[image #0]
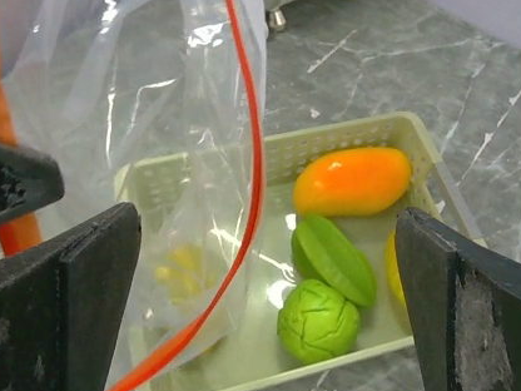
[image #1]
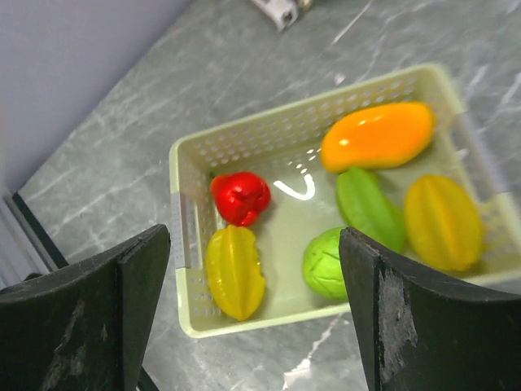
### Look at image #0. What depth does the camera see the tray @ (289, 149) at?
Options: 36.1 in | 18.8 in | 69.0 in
18.8 in

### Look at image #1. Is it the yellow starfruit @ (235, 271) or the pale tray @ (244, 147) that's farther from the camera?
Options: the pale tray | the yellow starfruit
the pale tray

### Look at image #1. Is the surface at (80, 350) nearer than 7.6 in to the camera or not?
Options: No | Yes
Yes

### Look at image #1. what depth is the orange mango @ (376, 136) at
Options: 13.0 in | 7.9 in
13.0 in

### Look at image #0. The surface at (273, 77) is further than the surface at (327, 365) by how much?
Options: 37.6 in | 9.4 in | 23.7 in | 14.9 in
9.4 in

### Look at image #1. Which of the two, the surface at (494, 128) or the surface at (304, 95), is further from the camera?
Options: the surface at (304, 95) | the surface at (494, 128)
the surface at (304, 95)

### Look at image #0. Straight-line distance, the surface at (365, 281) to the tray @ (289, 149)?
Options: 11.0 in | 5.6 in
5.6 in

